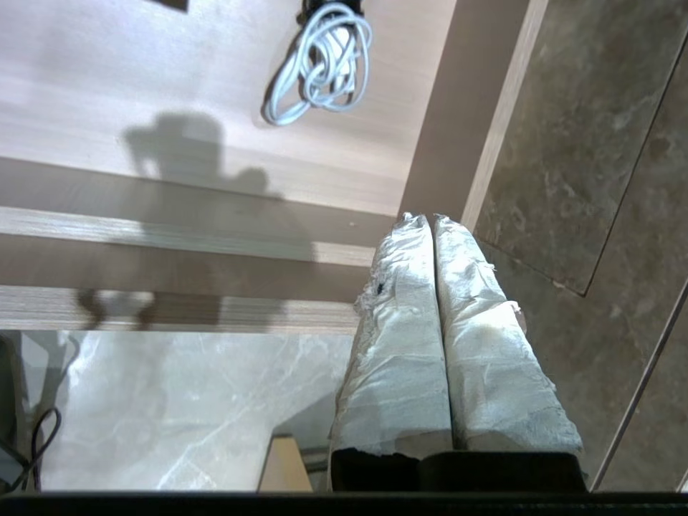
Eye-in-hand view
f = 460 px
Depth reading at pixel x=86, y=431?
A. 154.2 centimetres
B. 74.6 centimetres
C. 107.3 centimetres
D. 221.7 centimetres
B

distance from camera to pixel x=269, y=250?
A. 124.5 centimetres
B. 36.7 centimetres
C. 55.2 centimetres
D. 82.9 centimetres
B

What's the distance to pixel x=636, y=433 from the camera position?
A. 35.4 centimetres
B. 61.8 centimetres
A

What's the distance from my viewpoint to pixel x=86, y=203?
A. 35.4 centimetres
B. 97.5 centimetres
C. 58.8 centimetres
D. 161.9 centimetres
A

